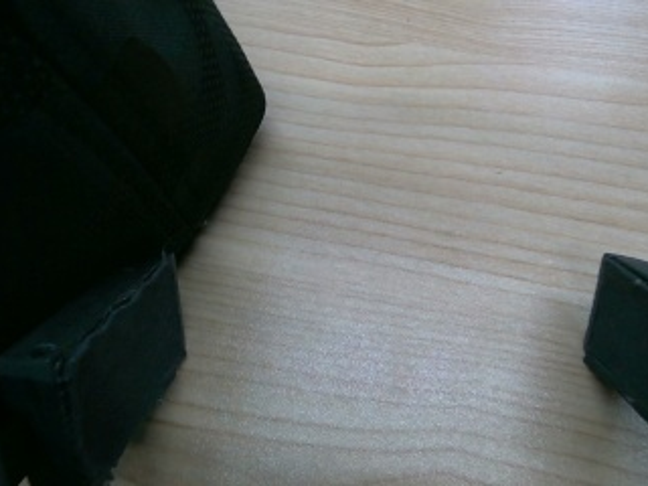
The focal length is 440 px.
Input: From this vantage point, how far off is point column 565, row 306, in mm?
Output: Point column 565, row 306 sits about 99 mm away.
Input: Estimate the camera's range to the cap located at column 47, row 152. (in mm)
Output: 63 mm from the camera.
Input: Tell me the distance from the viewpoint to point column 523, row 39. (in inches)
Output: Roughly 5.6 in from the viewpoint.
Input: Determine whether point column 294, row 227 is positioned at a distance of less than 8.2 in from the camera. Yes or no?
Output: yes
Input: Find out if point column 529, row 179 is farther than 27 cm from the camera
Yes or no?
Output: no
